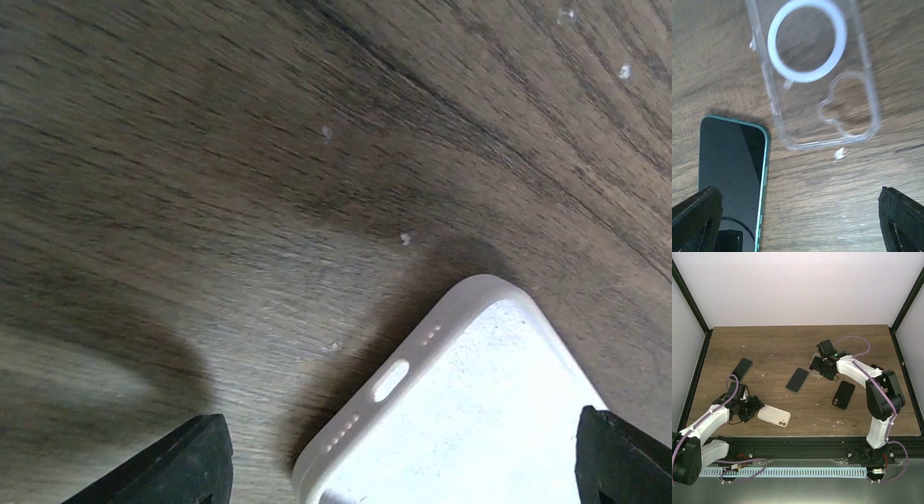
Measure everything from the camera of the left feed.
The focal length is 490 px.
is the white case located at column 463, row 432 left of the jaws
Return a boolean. false
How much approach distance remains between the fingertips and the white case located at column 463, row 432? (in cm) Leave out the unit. 3.4
